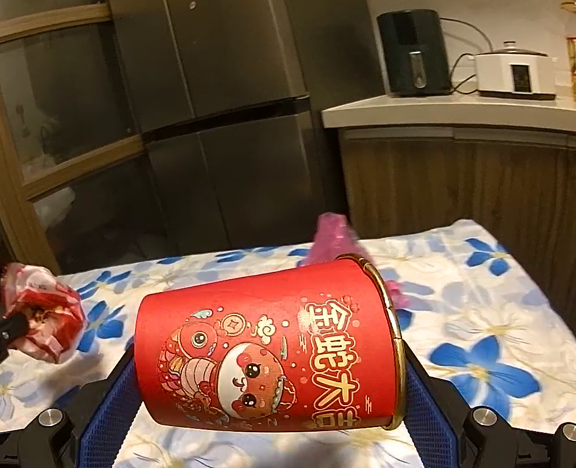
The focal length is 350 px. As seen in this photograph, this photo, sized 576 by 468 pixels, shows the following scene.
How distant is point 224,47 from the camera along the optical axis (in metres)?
0.82

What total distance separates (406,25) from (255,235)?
854mm

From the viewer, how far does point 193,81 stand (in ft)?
3.05

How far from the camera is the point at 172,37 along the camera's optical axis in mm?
889

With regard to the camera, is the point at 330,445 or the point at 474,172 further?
the point at 474,172

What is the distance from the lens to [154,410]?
9.6 cm

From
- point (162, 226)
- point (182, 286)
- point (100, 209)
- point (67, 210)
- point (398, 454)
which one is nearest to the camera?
point (398, 454)

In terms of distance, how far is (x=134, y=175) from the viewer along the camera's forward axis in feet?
4.25

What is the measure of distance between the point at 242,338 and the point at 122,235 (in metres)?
1.36

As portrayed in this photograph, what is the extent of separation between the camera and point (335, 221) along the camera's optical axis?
303mm

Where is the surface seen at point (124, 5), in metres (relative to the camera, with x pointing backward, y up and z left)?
(-0.936, 0.836, 0.564)

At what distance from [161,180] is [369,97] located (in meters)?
0.82

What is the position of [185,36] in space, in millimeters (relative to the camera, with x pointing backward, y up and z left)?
(-862, 586, 288)

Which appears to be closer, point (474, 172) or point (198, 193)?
point (474, 172)

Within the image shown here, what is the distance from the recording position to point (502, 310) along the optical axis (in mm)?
304

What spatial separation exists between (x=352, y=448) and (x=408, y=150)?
30.18 inches

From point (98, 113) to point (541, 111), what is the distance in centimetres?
143.3

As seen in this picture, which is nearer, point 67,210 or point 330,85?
point 330,85

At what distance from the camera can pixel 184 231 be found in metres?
1.29

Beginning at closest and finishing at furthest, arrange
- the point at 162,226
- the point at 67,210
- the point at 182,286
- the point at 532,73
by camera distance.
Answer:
the point at 182,286 < the point at 532,73 < the point at 67,210 < the point at 162,226

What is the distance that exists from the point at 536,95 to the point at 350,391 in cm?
104.8

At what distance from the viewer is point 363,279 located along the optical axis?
0.11 metres

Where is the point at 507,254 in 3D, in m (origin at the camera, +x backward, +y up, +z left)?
(-0.398, -0.023, -0.297)
